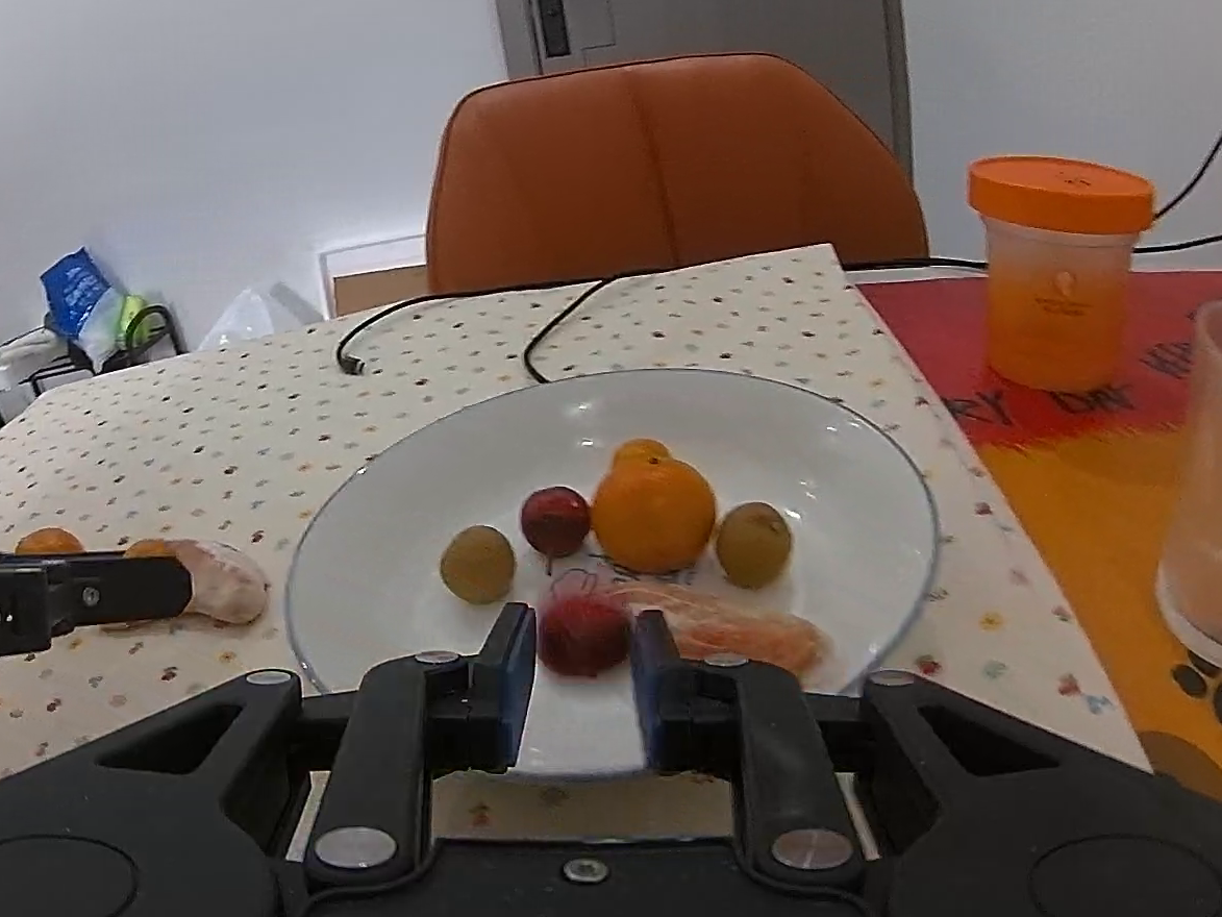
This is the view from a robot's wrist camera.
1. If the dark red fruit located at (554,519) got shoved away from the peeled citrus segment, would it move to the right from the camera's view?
no
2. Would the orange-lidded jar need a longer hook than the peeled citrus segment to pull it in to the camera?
yes
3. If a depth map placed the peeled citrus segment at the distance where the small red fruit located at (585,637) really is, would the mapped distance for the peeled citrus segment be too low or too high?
too low
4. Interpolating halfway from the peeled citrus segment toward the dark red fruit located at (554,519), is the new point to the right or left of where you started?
left
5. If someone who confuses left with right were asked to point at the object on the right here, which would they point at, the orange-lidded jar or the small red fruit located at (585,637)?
the small red fruit
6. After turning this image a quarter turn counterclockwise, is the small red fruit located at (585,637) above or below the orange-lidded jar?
below
